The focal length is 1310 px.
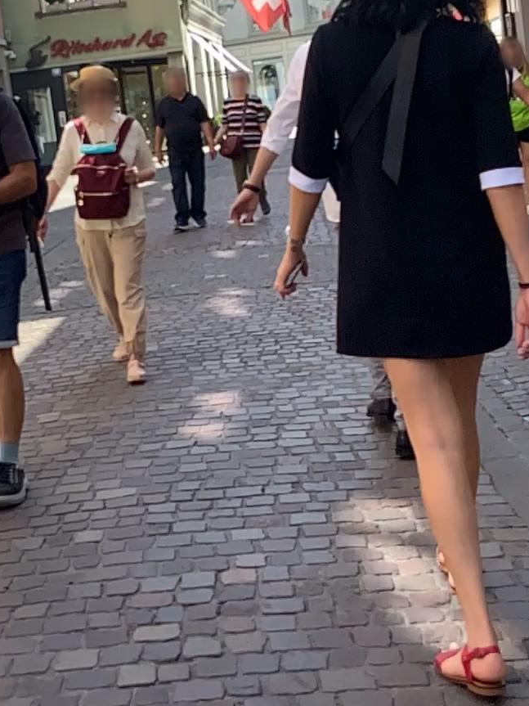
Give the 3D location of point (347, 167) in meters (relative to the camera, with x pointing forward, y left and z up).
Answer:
(2.92, -0.19, 0.41)

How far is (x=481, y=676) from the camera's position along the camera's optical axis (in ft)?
9.30

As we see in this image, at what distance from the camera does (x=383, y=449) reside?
183 inches

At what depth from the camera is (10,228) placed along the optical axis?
4.49 meters

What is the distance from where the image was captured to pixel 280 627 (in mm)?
3274

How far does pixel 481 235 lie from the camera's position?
9.53 feet

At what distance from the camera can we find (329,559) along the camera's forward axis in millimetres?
3684

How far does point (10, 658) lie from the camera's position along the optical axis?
3.22 metres

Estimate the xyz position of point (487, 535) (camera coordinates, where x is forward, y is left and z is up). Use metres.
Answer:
(3.78, -0.62, -0.51)

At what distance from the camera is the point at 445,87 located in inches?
112

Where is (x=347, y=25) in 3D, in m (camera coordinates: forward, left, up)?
(2.97, -0.19, 0.75)

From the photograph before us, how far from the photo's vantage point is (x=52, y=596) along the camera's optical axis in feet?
11.8
